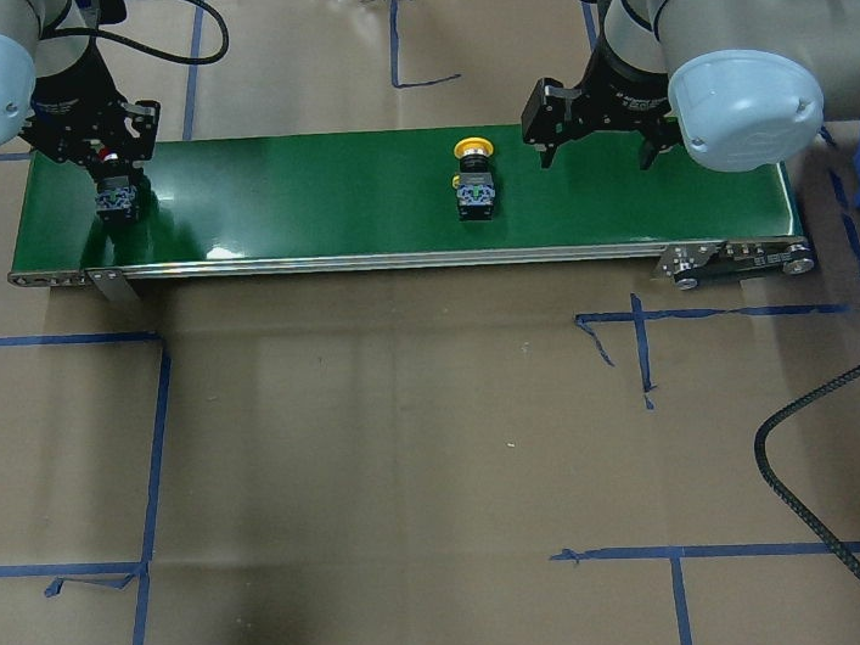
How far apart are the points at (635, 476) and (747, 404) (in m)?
0.14
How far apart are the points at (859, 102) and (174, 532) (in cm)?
65.3
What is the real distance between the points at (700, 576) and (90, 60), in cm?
69.7
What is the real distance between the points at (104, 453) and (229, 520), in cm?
15.0
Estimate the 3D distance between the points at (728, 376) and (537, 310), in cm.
19.7
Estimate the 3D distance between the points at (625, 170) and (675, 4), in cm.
37.2
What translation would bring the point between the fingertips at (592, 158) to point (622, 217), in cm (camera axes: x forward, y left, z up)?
5.4, -4.2, -4.7
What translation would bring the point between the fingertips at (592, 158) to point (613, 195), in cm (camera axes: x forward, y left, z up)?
7.2, -3.9, -2.2
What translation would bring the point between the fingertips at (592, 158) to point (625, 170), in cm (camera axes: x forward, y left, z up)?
7.6, -5.3, 0.4
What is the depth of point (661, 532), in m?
0.79
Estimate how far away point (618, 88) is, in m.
0.64
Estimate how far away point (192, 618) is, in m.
0.77
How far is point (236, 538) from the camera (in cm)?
80.2
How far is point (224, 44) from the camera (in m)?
1.05
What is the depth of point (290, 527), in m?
0.80
